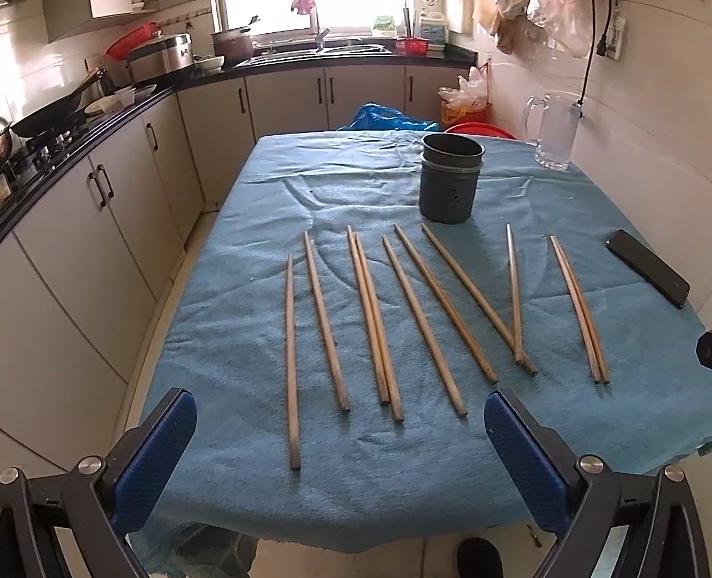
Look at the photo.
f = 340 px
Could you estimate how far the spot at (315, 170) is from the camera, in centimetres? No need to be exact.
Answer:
55
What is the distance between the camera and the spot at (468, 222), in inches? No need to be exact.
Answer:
17
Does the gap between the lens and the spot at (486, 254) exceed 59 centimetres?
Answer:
No
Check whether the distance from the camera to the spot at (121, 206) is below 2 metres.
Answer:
Yes
